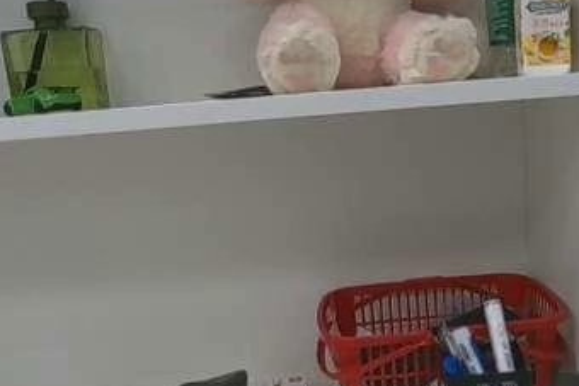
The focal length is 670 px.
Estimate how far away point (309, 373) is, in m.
0.82
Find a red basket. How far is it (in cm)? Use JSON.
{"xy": [377, 344], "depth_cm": 62.6}
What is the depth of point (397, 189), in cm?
78.6
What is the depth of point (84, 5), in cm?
72.6
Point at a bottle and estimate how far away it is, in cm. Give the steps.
Pixel: (55, 63)
Endpoints: (5, 59), (103, 51)
Size in pixels = √((103 − 5)² + (59 − 51)²) = 98 px
Real size ≈ 9.9 cm
Distance from the camera = focal length × real size / size in pixels = 670 × 9.9 / 98 = 67.7 cm
